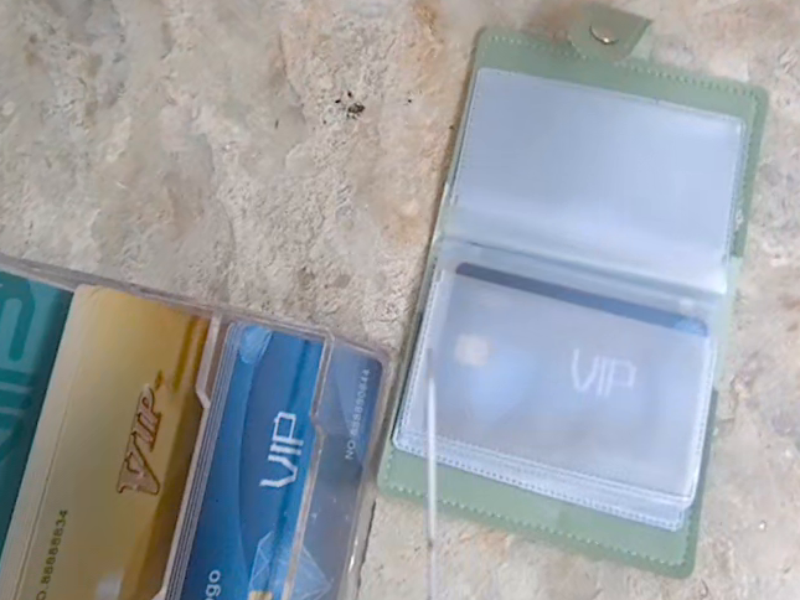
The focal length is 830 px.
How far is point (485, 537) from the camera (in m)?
0.274
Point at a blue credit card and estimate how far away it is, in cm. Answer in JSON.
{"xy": [278, 497], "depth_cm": 24.8}
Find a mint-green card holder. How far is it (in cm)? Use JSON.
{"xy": [567, 352], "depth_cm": 27.4}
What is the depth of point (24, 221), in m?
0.302
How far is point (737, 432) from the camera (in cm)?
27.7
